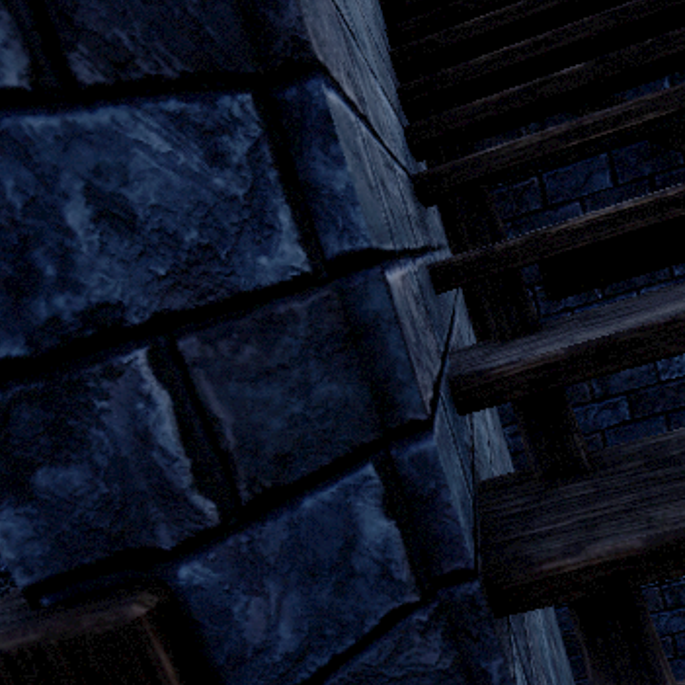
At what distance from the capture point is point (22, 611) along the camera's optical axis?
589mm

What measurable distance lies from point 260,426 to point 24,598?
29 cm

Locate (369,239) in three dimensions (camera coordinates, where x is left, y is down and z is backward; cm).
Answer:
(-3, -10, -66)

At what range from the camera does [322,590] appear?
61cm

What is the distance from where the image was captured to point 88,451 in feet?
1.82

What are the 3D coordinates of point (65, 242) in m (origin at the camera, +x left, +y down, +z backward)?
(0.21, -0.07, -0.54)

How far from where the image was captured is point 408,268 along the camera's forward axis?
946 millimetres

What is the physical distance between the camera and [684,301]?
1036mm

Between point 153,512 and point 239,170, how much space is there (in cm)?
32

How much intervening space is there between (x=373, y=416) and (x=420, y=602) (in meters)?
0.22

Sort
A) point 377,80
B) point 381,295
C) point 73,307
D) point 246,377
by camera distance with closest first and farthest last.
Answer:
point 73,307
point 246,377
point 381,295
point 377,80

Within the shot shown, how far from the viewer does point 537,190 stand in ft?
11.2

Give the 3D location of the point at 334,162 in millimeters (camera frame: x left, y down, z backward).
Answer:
(3, -173, -653)

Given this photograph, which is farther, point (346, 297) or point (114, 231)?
point (346, 297)

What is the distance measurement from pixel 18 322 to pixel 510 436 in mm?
3391

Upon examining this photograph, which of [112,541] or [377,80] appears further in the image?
[377,80]

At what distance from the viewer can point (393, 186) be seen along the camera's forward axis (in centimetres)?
109

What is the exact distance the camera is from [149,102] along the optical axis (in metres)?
0.59

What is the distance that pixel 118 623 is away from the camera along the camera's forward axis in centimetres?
51

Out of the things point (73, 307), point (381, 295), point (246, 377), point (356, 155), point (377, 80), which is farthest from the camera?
point (377, 80)

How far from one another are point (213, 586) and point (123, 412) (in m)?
0.17

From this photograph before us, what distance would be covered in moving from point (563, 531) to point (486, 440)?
0.91m
